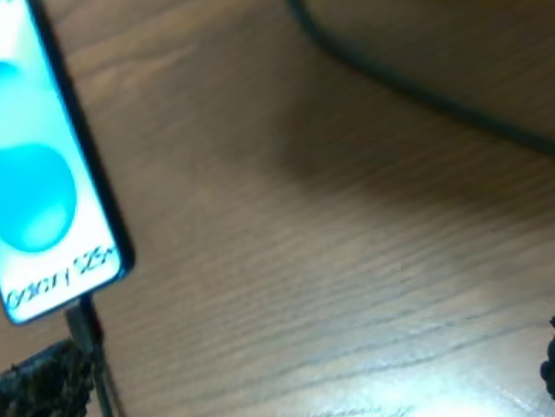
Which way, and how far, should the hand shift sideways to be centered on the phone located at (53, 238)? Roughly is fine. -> The arm's lateral step to align the jaws with the phone is 5 inches left.
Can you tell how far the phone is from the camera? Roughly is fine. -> The camera sees the phone at a depth of 9 inches.
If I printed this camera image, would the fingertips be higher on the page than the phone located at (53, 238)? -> No.
